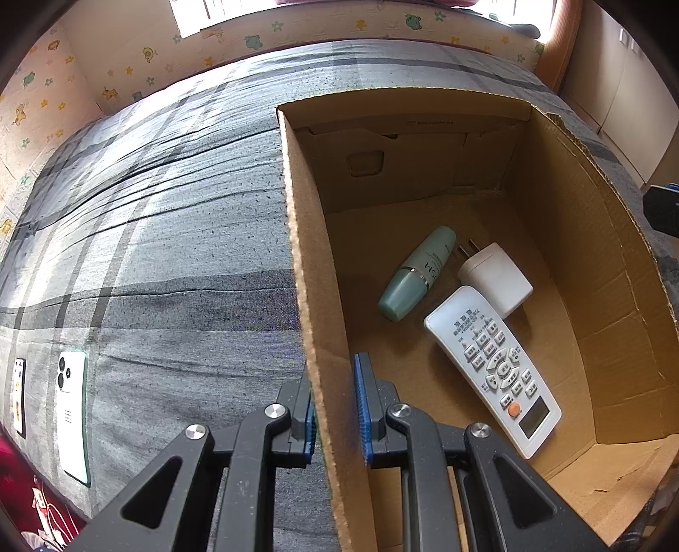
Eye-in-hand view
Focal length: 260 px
From the camera, how far is point 384,128 in inches? Round it. Leave out the unit.
6
From the camera, how far is point 288,470 in inches? Round it. Leave out the unit.
6
From the camera, how far is point 227,178 in inches? Round it. Leave out the unit.
11
From the camera, how far is point 429,271 in inches? Round it. Leave out the unit.
7
From the camera, how far is point 394,82 in inches? Round it. Leave out the unit.
15
From the camera, how far is point 368,385 in inches? Round it. Leave out the unit.
4
is point 381,451 closer than 1 inch to the camera
Write 1 for yes and 0 for no.
0
